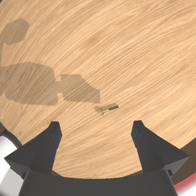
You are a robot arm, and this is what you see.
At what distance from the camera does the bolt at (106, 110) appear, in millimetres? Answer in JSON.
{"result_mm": 159}

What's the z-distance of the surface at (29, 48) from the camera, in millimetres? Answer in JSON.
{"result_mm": 136}

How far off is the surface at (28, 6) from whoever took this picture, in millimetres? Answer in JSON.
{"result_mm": 106}

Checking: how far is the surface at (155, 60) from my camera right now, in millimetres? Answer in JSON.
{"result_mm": 134}

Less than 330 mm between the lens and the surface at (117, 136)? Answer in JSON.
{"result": true}

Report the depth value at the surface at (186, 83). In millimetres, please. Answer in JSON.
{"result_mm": 141}

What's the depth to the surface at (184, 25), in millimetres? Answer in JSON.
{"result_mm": 104}

